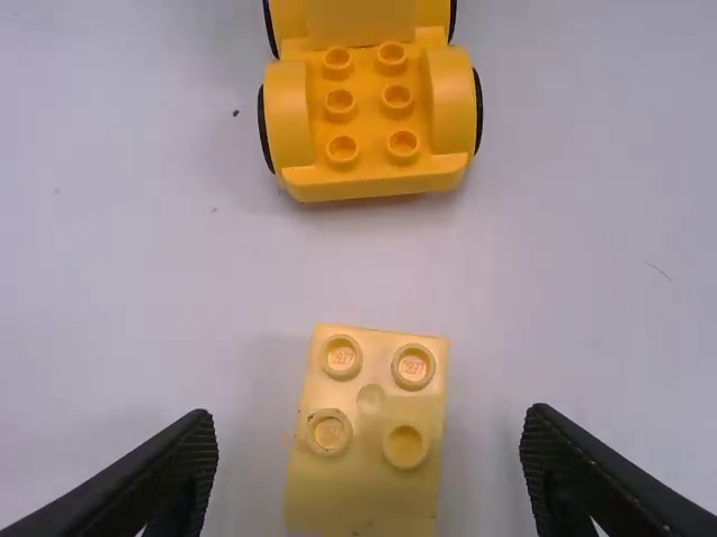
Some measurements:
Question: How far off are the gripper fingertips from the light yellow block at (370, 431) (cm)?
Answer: From the end effector fingertips to the light yellow block at (370, 431) it is 0.3 centimetres.

